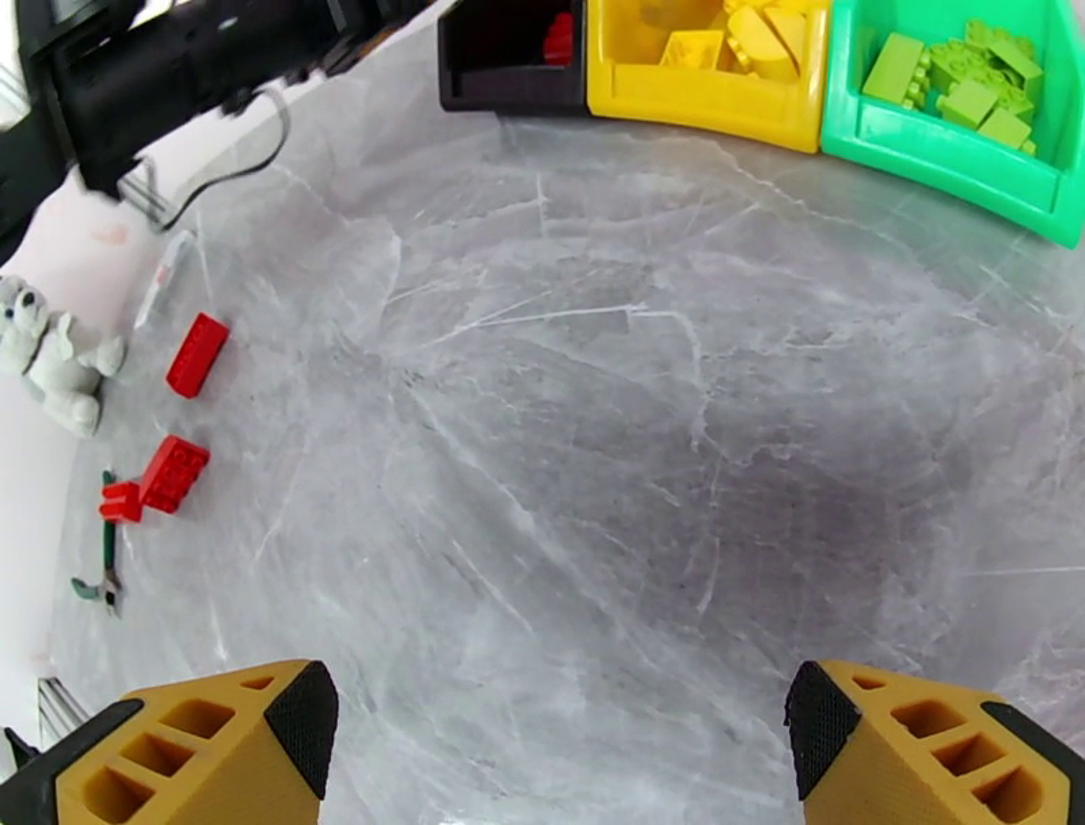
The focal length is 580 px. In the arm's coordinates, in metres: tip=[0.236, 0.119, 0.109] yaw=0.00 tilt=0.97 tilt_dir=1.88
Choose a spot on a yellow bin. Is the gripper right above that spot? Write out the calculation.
Yellow bin: pixel (699, 82)
Where the gripper would land: (691, 675)
Error right in the picture ≈ 0.042 m
Error up in the picture ≈ 0.234 m
Picture right, in the arm's axes = (cos(yaw), sin(yaw)) = (cos(0.00), sin(0.00)) = (1.000, 0.000)
Picture up, in the arm's axes = (-sin(yaw), cos(yaw)) = (0.000, 1.000)
Move = error right · picture right + error up · picture up = 0.042 · (1.000, 0.000) + 0.234 · (0.000, 1.000) = (0.042, 0.234) m
Goal = tip + move = (0.236, 0.119) + (0.042, 0.234) = (0.278, 0.353) m
Distance to move = √(0.042² + 0.234²) = 0.238 m
Lined up (within 0.02 m)? 0.238 ≥ 0.02, so no
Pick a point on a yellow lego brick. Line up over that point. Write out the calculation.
Yellow lego brick: pixel (754, 44)
Where the gripper would land: (691, 675)
Error right in the picture ≈ 0.077 m
Error up in the picture ≈ 0.269 m
Picture right, in the arm's axes = (cos(yaw), sin(yaw)) = (cos(0.00), sin(0.00)) = (1.000, 0.000)
Picture up, in the arm's axes = (-sin(yaw), cos(yaw)) = (0.000, 1.000)
Move = error right · picture right + error up · picture up = 0.077 · (1.000, 0.000) + 0.269 · (0.000, 1.000) = (0.077, 0.269) m
Goal = tip + move = (0.236, 0.119) + (0.077, 0.269) = (0.313, 0.388) m
Distance to move = √(0.077² + 0.269²) = 0.280 m
Lined up before the move (within 0.02 m)? 0.280 ≥ 0.02, so no
